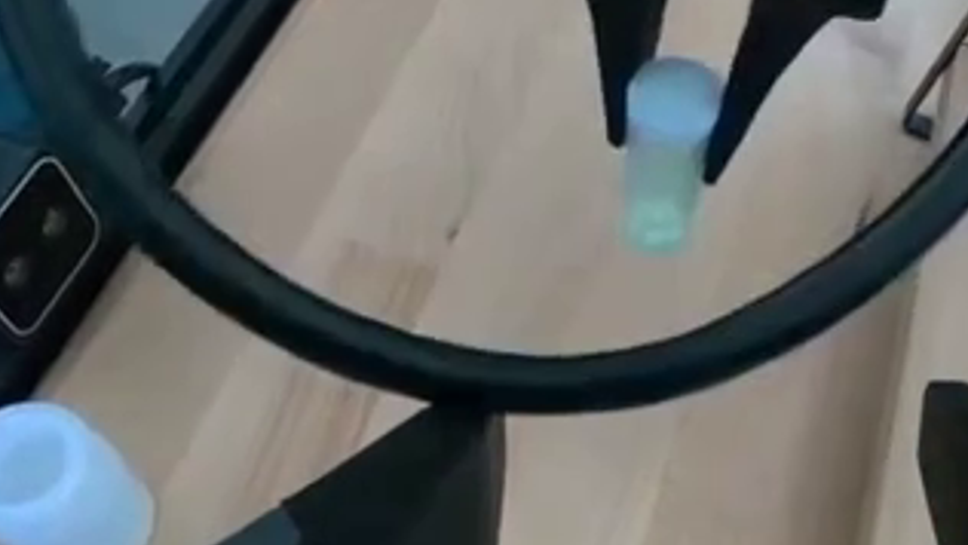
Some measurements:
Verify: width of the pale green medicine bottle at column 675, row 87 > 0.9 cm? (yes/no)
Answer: yes
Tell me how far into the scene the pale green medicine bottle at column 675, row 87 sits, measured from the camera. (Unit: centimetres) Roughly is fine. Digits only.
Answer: 26
